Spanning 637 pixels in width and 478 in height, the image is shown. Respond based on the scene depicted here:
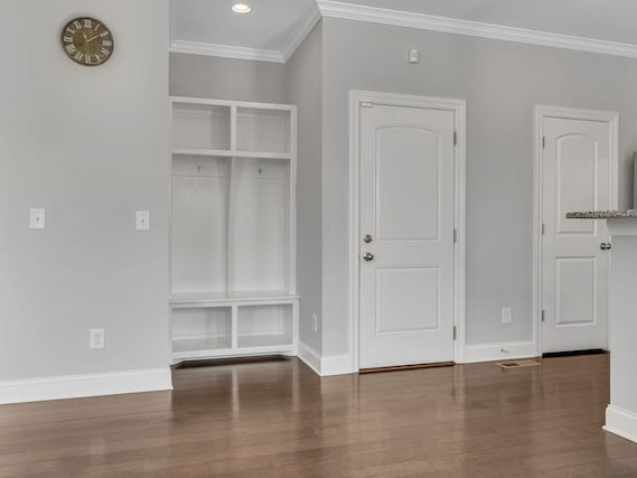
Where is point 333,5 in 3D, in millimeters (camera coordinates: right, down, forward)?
(106, -1702, 3578)

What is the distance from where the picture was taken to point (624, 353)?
8.26 ft

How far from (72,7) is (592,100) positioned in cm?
416

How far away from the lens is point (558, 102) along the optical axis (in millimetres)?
4236

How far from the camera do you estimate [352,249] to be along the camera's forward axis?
3708 mm

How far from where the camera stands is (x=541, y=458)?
7.56ft

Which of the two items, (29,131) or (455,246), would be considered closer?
(29,131)

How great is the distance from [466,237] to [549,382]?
1.21 metres

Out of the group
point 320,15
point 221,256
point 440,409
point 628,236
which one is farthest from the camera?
point 221,256

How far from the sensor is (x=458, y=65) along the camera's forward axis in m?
3.97

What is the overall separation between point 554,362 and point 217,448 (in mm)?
2886

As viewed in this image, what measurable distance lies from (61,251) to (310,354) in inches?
75.9

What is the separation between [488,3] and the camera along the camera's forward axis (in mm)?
3613

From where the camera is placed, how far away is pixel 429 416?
282 centimetres

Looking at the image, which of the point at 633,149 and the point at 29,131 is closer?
the point at 29,131

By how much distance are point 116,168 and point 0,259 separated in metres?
0.88

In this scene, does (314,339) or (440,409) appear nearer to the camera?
(440,409)

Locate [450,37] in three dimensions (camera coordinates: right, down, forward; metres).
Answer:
(1.06, -1.61, 3.94)

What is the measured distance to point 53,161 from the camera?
3055mm

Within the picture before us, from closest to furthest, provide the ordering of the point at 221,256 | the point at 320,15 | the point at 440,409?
the point at 440,409
the point at 320,15
the point at 221,256

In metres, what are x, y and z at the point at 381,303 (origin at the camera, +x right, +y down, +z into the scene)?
(0.48, 0.50, 3.78)

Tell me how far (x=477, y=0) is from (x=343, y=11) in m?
0.97

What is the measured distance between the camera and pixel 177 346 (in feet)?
13.3
